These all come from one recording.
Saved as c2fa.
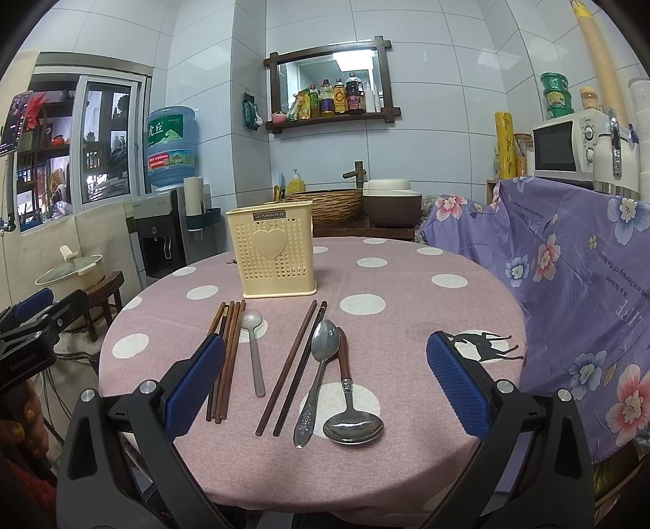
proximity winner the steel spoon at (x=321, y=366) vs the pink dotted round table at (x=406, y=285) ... the steel spoon
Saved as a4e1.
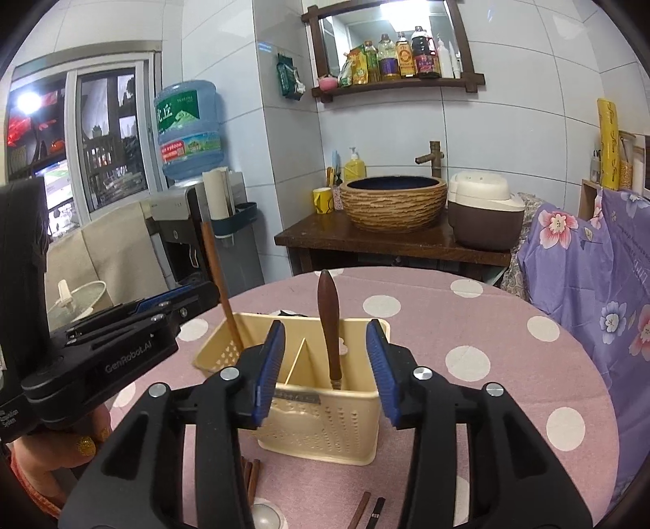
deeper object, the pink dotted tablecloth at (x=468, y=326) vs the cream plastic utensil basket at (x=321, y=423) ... the pink dotted tablecloth
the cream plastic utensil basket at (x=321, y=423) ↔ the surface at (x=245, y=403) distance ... 0.117 m
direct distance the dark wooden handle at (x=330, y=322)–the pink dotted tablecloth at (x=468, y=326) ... 0.298 m
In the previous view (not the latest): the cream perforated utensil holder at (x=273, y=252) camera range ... 0.403 m
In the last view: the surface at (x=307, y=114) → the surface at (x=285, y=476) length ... 1.210 m
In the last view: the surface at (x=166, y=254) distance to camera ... 0.934 m
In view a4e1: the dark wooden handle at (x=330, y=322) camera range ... 0.180 m
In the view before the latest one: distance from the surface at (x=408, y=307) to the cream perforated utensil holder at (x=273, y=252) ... 0.231 m
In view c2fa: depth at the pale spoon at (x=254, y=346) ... 0.289 m
